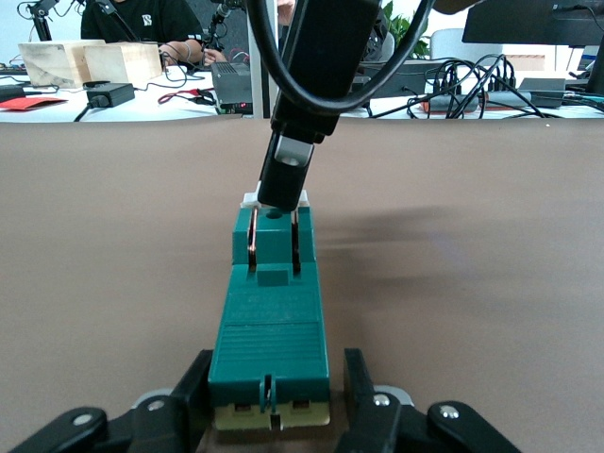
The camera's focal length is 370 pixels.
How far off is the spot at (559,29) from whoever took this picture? The spot at (559,29) has a depth from the camera of 29.0 in.
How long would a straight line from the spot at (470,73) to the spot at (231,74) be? Going straight from the spot at (470,73) to the spot at (231,74) covers 16.5 in.
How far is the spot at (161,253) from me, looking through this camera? The camera is separated from the spot at (161,253) by 9.6 in.
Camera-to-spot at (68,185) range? The distance between the lens and the spot at (68,185) is 13.6 in.
